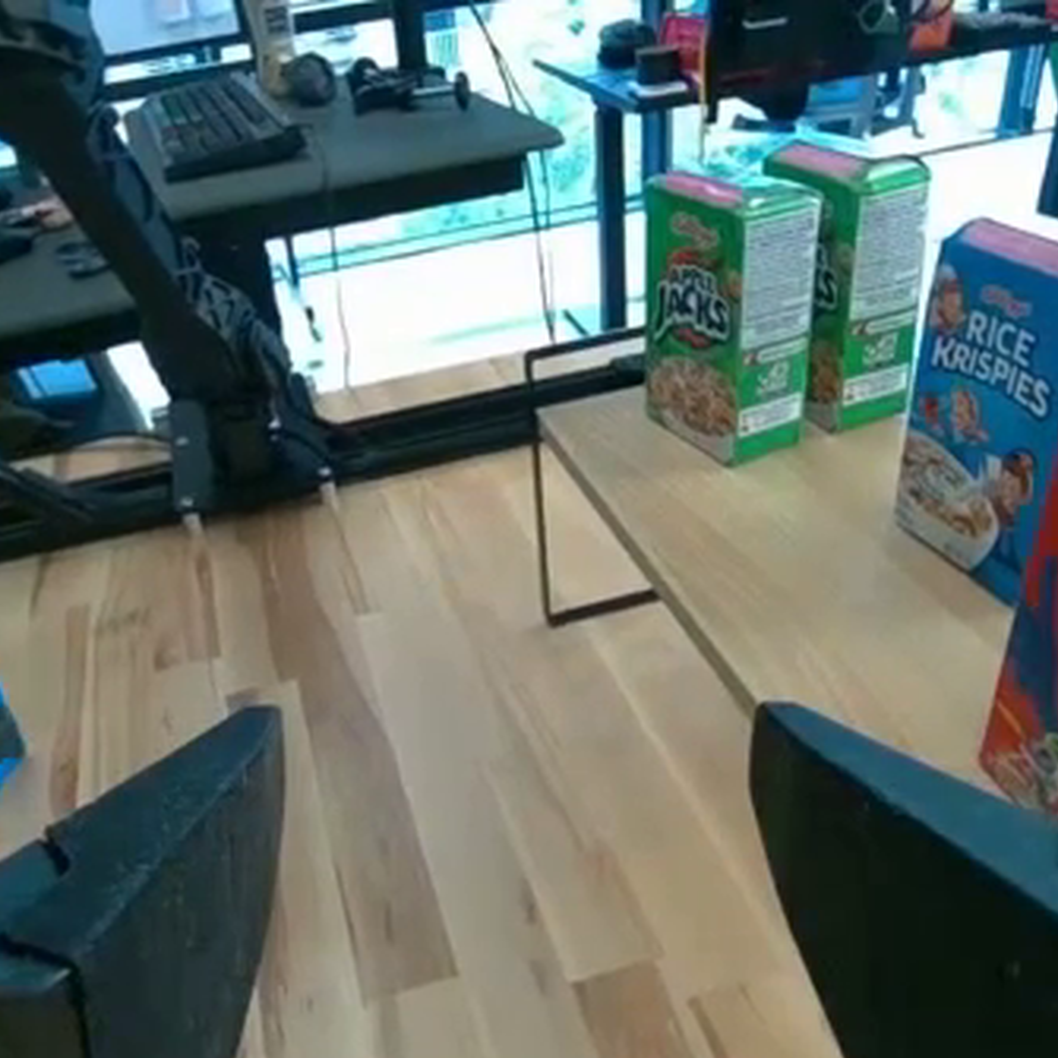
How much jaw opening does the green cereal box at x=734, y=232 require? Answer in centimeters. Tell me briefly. The physical width of the green cereal box at x=734, y=232 comes out to 7.5 centimeters.
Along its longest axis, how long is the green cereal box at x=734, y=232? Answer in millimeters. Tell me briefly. End to end, the green cereal box at x=734, y=232 spans about 125 millimeters.
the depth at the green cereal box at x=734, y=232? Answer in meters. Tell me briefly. From the viewpoint of this photo, the green cereal box at x=734, y=232 is 0.430 meters away.
